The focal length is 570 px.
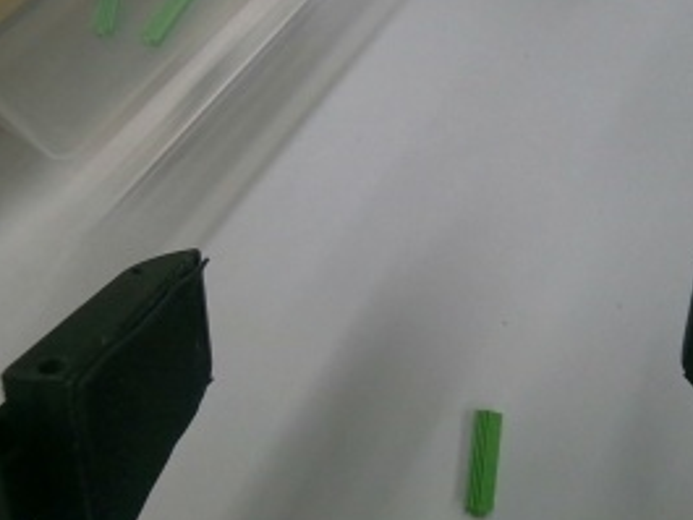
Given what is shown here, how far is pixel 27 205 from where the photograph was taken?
0.605 ft

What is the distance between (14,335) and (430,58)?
15.6cm

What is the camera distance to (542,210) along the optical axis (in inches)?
6.69

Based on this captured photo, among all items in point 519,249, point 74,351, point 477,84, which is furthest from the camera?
point 477,84

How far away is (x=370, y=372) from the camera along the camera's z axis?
0.157 meters

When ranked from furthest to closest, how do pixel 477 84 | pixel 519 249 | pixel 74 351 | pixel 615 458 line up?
1. pixel 477 84
2. pixel 519 249
3. pixel 615 458
4. pixel 74 351

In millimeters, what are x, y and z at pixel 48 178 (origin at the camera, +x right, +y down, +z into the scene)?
(-95, -26, 187)

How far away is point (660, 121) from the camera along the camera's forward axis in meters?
0.178

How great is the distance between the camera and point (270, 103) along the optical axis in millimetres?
192

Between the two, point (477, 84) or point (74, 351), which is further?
point (477, 84)

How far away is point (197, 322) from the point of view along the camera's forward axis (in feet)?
0.298

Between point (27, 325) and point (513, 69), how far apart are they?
0.566 feet

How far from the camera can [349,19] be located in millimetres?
203

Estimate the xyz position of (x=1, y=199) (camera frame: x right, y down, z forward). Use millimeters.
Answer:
(-109, -19, 186)

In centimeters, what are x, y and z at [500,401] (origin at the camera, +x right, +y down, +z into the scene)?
(4.2, 3.8, 15.1)

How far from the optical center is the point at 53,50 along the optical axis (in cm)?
20.7

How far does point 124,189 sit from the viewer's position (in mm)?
184

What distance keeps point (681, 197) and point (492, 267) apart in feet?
0.210

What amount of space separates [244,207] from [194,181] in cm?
1.9

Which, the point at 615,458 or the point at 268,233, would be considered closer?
the point at 615,458

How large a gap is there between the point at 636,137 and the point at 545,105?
3.1 cm

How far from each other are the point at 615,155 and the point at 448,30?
0.241 feet

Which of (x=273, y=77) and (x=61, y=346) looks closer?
(x=61, y=346)
